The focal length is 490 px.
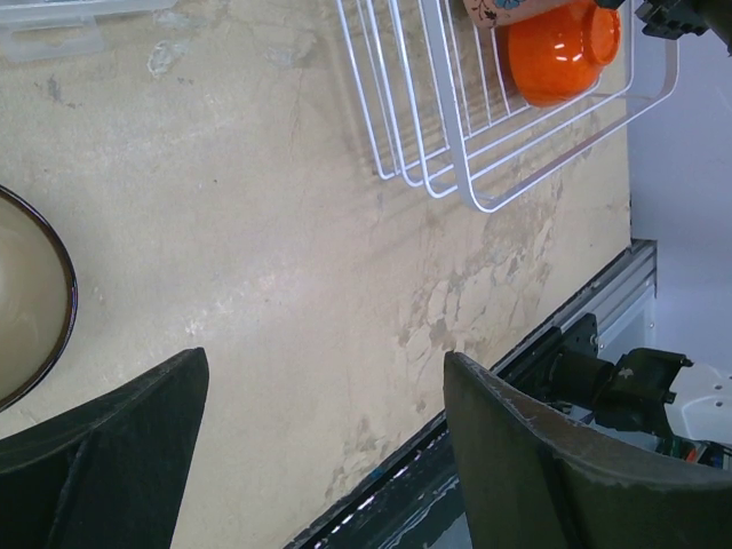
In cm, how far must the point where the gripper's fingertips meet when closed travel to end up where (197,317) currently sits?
20.0

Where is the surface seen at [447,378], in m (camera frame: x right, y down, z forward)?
(0.023, 0.029, 0.140)

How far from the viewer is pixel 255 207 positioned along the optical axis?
1.102 feet

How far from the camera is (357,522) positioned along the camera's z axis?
44.9 centimetres

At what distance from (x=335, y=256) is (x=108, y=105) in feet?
0.612

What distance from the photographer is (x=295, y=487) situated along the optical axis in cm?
40.1

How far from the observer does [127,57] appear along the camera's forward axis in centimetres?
27.0

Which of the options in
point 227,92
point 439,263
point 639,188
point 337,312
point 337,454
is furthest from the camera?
point 639,188

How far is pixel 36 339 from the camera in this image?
22.6cm

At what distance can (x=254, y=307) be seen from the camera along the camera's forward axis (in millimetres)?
348

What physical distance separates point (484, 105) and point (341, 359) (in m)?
0.269

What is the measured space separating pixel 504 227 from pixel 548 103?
12.7 cm

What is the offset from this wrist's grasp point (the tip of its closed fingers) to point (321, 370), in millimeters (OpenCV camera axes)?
(-23, 52, 250)

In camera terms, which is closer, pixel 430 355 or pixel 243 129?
pixel 243 129

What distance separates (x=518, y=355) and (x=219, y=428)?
371 mm

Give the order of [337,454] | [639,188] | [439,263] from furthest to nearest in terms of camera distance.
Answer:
[639,188] > [439,263] > [337,454]

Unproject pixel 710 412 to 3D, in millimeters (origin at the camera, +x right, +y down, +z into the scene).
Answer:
(320, 128, 465)

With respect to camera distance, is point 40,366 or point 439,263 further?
point 439,263

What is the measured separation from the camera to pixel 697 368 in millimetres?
500

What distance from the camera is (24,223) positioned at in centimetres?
20.8

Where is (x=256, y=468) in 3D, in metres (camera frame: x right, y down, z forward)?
(-0.084, 0.148, 0.373)

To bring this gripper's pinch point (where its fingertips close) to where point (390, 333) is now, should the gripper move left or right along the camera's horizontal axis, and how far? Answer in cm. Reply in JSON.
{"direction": "right", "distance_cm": 3.4}

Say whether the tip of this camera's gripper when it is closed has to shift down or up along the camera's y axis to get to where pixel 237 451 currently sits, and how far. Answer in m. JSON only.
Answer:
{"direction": "down", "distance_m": 0.105}

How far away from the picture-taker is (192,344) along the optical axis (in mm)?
322

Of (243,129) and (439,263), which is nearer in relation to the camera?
(243,129)

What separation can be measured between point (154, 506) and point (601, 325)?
702mm
